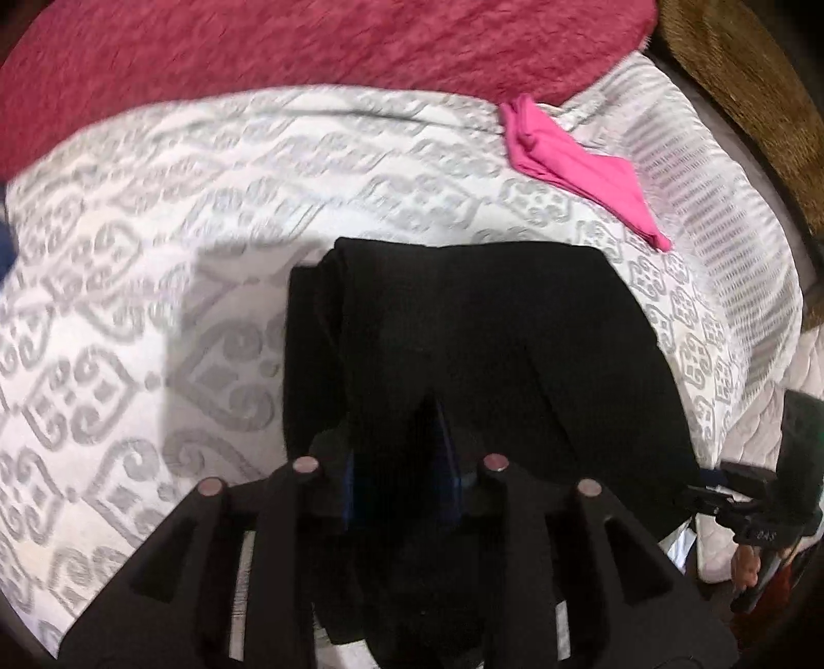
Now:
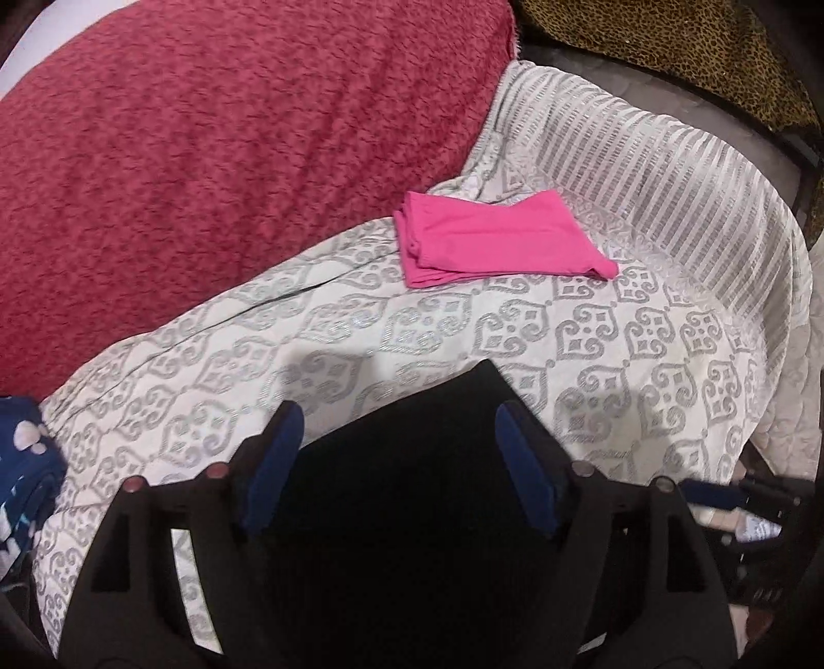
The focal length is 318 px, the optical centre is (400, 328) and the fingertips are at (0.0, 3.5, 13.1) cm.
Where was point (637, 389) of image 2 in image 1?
[679, 341]
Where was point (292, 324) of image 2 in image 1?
[403, 142]
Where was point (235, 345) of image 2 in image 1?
[327, 136]
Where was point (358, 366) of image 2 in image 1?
[476, 206]
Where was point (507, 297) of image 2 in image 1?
[595, 218]
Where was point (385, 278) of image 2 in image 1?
[492, 149]
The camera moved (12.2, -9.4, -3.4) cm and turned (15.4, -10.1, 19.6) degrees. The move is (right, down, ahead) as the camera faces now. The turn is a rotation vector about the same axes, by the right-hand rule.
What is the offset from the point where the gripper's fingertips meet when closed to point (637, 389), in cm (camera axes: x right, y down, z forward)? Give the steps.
Match in image 1: (679, 341)
Lens distortion: too large to triangulate
Depth ≈ 22.4 cm
Right of the camera ≈ 21.3 cm
Down from the camera ≈ 5.5 cm
From the fingertips = (right, down, depth) - fingertips = (21.3, 5.5, 22.4) - (0.0, 3.5, 13.1) = (21.3, 2.0, 9.3) cm
Between the fingers? no
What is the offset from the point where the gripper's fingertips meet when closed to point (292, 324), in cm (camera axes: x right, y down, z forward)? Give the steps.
Match in image 1: (403, 142)
Lens distortion: noticeable, but triangulation still works here
Corrected for the turn = (403, 142) rotated by (-15.4, 10.1, -19.6) degrees = (413, 241)
Parallax in x = 413 - 292 = 121 px
Pixels from centre = 413 - 400 = 13 px
Depth = (focal length * move right - pixels from centre * move ahead) / parallax = (318 * 12.2 - 13 * (-3.4)) / 121 = (3879.6 - (-44.2)) / 121 = 3923.8 / 121 = 32.4 cm
Right of the camera ≈ -11.5 cm
Down from the camera ≈ -0.5 cm
From the fingertips = (right, down, depth) - fingertips = (-11.5, -0.5, 32.4) - (0.0, 3.5, 13.1) = (-11.5, -4.0, 19.3) cm
Between the fingers? no
